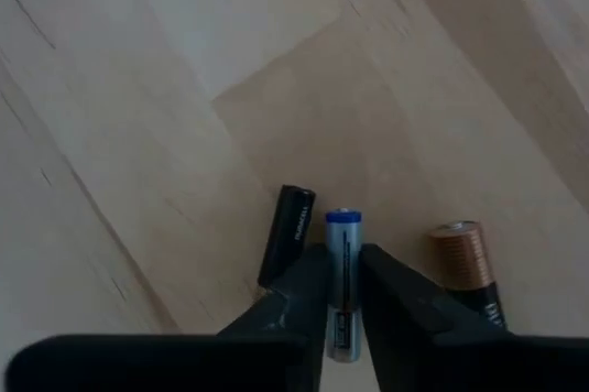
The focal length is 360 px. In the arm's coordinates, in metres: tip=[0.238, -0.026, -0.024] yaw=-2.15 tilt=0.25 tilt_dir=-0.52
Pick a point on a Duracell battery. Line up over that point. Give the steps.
Duracell battery: pixel (286, 233)
Going straight down, the gripper lands at: (340, 257)
Error right in the image ≈ -0.014 m
Error up in the image ≈ 0.011 m
Image right, in the arm's axes = (cos(yaw), sin(yaw)) = (cos(-2.15), sin(-2.15)) = (-0.547, -0.837)
Image up, in the arm's axes = (-sin(yaw), cos(yaw)) = (0.837, -0.547)
Move = error right · image right + error up · image up = -0.014 · (-0.547, -0.837) + 0.011 · (0.837, -0.547) = (0.017, 0.006) m
Goal = tip + move = (0.238, -0.026) + (0.017, 0.006) = (0.255, -0.020) m
Length of the move = √(0.017² + 0.006²) = 0.018 m
Already lined up (within 0.02 m)? 0.018 < 0.02, so yes
